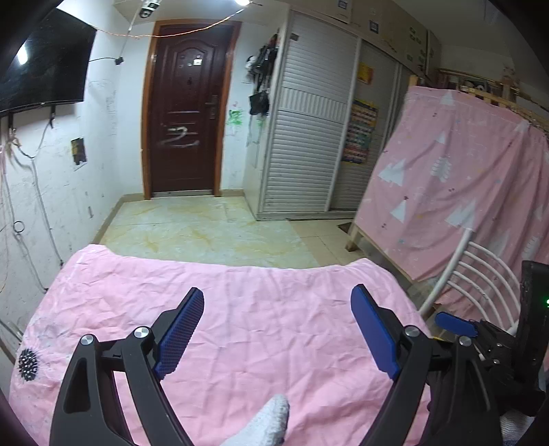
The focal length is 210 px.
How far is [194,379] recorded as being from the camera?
16.2cm

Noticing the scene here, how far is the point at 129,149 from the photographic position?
171.1 centimetres

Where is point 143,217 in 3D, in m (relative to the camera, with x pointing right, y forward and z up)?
(-1.276, 1.753, 0.156)

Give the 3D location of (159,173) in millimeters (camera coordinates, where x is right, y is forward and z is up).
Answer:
(-1296, 2025, 672)

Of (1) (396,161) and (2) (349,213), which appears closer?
(1) (396,161)

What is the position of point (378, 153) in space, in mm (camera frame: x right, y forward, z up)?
(1183, 2080, 913)

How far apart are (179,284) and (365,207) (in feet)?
5.148

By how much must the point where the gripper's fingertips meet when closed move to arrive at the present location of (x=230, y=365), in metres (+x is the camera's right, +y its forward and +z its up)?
(-0.046, 0.055, -0.103)

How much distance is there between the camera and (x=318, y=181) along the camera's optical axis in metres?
1.989

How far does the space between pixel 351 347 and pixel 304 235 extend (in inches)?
67.00

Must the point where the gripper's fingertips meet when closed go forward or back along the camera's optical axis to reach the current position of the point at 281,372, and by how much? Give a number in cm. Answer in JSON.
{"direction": "forward", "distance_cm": 5.7}

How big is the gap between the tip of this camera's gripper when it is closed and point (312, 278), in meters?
0.198

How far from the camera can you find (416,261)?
1142 mm

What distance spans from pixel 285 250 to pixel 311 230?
1.473 feet

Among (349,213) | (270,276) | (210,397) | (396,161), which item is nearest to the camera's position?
(210,397)

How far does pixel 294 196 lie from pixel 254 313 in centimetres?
182.8

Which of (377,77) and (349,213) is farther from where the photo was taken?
(349,213)

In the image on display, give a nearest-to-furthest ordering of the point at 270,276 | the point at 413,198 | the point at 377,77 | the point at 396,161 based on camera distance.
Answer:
the point at 270,276, the point at 413,198, the point at 396,161, the point at 377,77

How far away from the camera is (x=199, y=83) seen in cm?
165.3

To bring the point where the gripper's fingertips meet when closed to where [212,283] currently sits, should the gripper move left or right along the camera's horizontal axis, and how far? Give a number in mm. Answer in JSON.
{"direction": "left", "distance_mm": 87}

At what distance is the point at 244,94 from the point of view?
1827 millimetres

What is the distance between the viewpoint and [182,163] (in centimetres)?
206.8

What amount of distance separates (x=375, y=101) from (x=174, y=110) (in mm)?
2096

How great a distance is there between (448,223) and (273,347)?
1313 mm

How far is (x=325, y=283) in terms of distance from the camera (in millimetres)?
310

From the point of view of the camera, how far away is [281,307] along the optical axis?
26.5cm

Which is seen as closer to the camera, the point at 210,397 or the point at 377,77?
the point at 210,397
